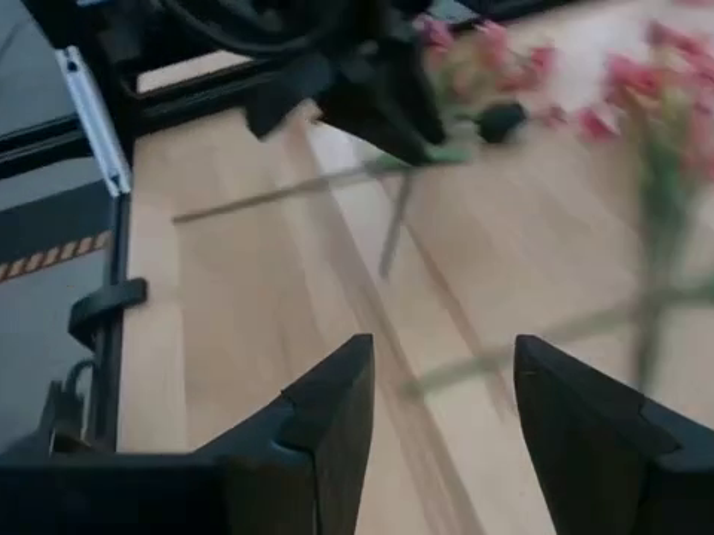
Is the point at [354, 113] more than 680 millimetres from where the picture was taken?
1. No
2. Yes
1
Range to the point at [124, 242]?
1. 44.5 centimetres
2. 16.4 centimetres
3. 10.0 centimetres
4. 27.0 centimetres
1
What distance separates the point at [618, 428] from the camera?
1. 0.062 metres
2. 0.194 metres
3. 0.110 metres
1
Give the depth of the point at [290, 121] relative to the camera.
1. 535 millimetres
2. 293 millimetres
1
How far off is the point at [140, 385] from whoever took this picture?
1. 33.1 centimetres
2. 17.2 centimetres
1
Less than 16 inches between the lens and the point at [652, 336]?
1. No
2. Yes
2
